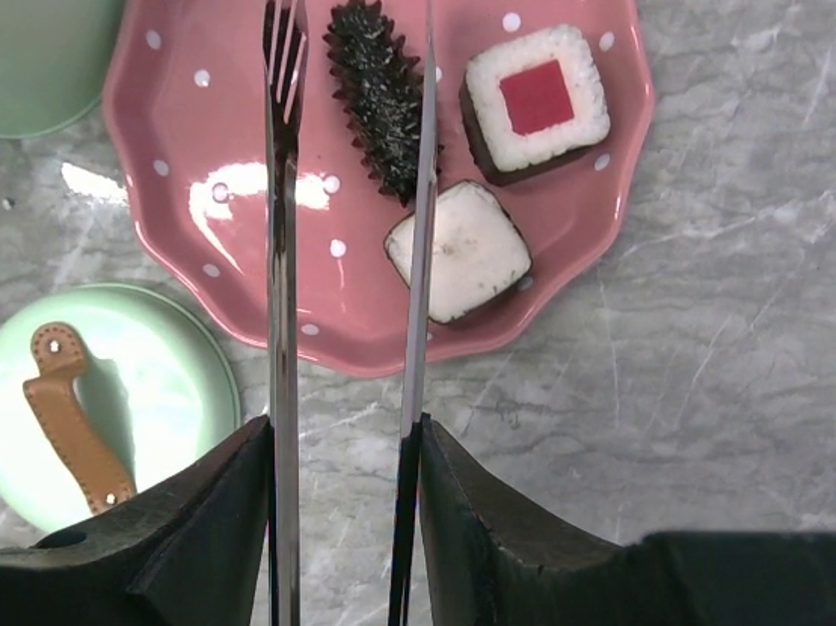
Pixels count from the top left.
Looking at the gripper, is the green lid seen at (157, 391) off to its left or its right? Left
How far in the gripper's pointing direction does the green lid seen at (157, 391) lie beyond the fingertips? 5.5 cm
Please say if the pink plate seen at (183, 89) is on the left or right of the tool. Left
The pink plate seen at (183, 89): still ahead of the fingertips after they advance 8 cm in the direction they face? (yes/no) Yes
